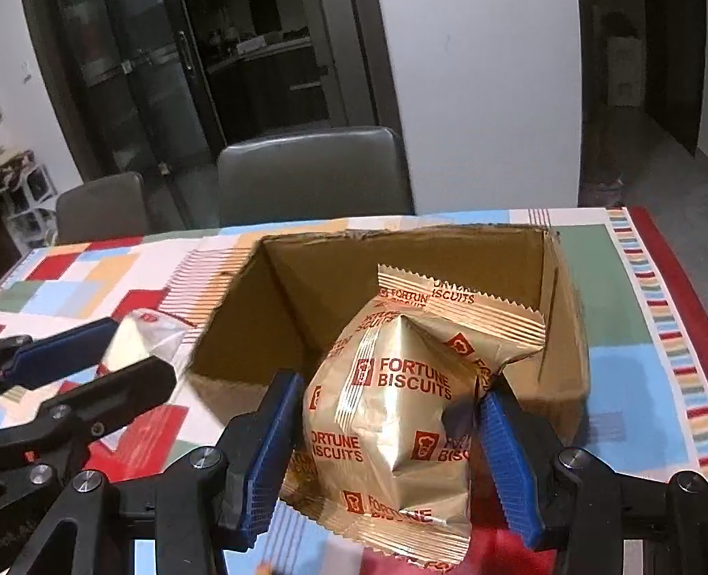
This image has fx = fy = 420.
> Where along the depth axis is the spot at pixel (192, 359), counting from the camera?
About 24.8 cm.
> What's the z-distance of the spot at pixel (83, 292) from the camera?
About 66.7 cm.
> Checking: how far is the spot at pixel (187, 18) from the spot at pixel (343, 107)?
About 71.8 cm.
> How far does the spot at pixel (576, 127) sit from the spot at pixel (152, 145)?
About 169.0 cm.
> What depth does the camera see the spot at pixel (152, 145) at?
About 163.8 cm.
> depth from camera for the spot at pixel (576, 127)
About 112.7 cm.
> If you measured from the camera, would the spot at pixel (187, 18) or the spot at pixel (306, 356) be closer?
The spot at pixel (306, 356).
